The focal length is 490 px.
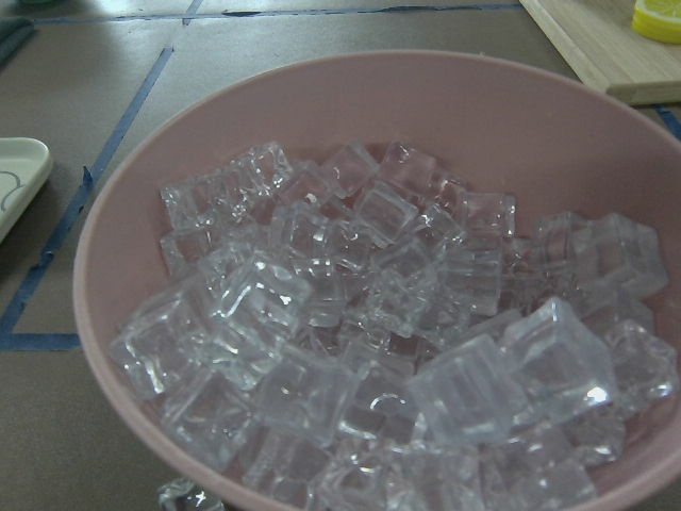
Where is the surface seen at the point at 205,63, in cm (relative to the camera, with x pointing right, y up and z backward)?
(-12.0, 17.3, -43.9)

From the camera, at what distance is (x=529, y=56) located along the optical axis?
0.42 m

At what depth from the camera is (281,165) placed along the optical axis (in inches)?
8.95

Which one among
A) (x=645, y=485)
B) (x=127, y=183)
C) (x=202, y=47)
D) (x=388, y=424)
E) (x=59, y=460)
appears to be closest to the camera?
(x=645, y=485)

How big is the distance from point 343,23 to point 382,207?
1.107ft

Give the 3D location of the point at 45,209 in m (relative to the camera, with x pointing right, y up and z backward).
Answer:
(-0.188, 0.031, -0.314)

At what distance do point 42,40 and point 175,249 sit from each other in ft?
1.44

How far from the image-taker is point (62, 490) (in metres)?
0.20

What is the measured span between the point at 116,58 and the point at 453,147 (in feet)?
1.21

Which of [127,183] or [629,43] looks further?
[629,43]

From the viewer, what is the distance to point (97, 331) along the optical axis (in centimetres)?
13.5

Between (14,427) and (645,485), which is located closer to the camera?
(645,485)

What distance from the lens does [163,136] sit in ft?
0.63

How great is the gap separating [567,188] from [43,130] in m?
0.37

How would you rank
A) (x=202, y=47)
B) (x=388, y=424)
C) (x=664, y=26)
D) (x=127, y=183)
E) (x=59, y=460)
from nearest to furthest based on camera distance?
(x=388, y=424) < (x=127, y=183) < (x=59, y=460) < (x=664, y=26) < (x=202, y=47)

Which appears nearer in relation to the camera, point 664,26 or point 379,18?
point 664,26

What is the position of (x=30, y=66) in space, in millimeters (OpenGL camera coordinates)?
(-287, 178, -455)

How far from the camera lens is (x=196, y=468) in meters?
0.11

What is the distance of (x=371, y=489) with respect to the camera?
0.12m

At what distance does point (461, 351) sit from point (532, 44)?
38.5 centimetres

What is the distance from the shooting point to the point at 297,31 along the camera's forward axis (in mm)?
475

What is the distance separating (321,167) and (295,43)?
27.9 centimetres

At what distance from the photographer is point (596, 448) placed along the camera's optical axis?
0.14m
